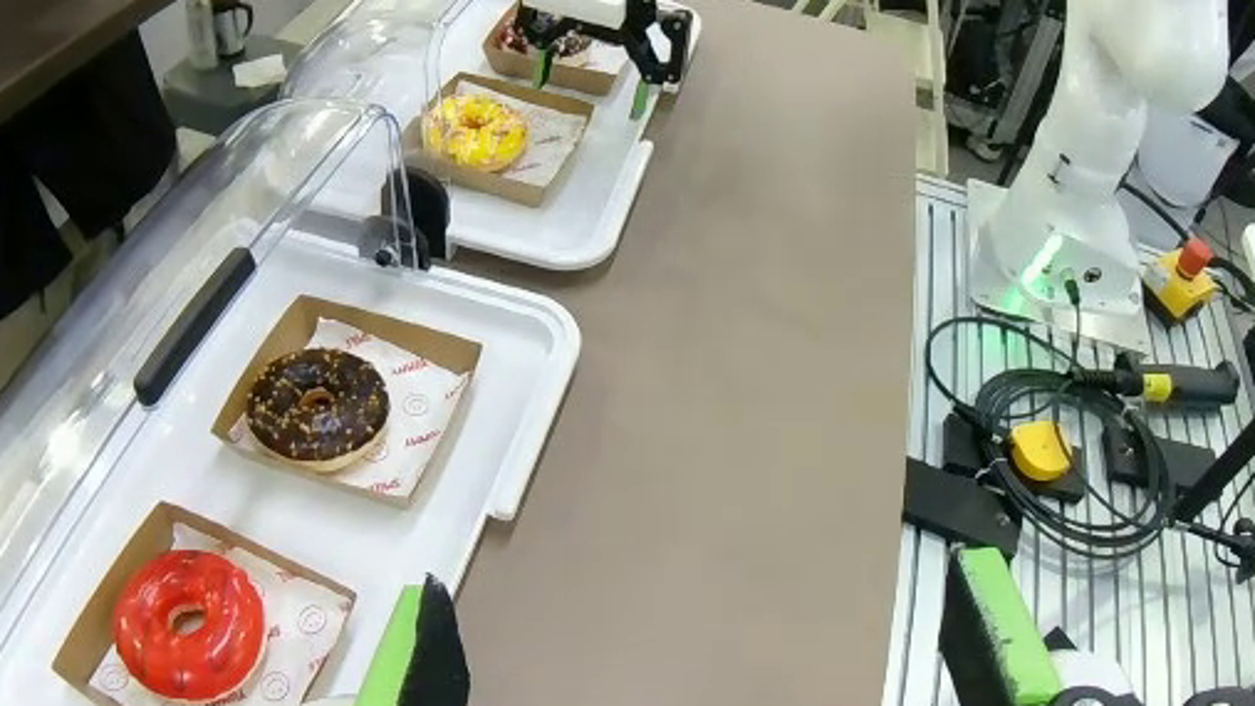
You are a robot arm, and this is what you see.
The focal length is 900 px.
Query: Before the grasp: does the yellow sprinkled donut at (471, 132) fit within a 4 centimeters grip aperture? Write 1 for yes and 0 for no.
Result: 0
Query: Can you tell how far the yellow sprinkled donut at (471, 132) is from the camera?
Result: Depth: 75.7 centimeters.
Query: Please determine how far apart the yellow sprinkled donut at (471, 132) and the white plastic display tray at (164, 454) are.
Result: About 37.5 centimeters, straight-line.
